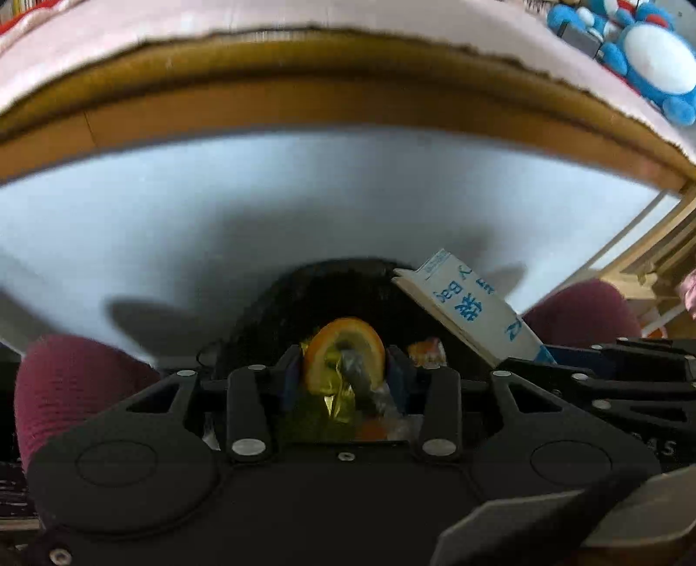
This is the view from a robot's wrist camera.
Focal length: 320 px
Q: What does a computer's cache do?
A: It keeps frequently used data close at hand so it can be fetched faster.
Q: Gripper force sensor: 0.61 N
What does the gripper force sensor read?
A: The gripper force sensor reads 0.61 N.
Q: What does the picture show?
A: A black gripper holds a round orange-and-yellow item over a dark bin with some rubbish in it, beneath a wooden-edged surface with a blue and white plush toy on top.
Q: What's the distance from my viewpoint to the point at pixel (331, 296) (centimeters)? No need to be exact.
A: The point at pixel (331, 296) sits about 38 centimetres away.
Q: i need the depth for the pink sheet at pixel (308, 13)
(Unit: centimeters) No need to be exact.
A: I'd estimate 12 centimetres.
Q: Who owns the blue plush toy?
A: I can't tell from the photo who owns it.
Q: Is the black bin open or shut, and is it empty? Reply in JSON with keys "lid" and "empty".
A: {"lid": "open", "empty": false}
